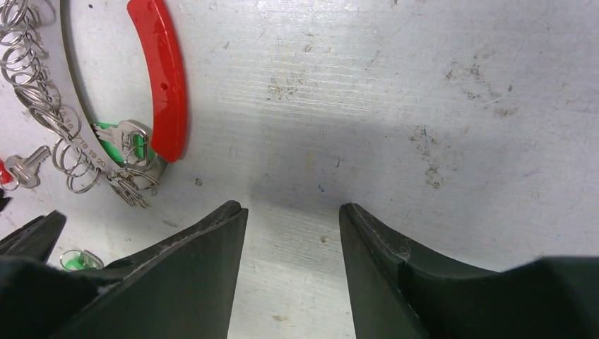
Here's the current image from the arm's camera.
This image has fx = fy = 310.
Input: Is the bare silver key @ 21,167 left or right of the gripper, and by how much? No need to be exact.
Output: From here, 0.20 metres to the left.
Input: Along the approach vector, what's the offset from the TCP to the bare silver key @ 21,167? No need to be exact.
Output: I'd say 0.06 metres.
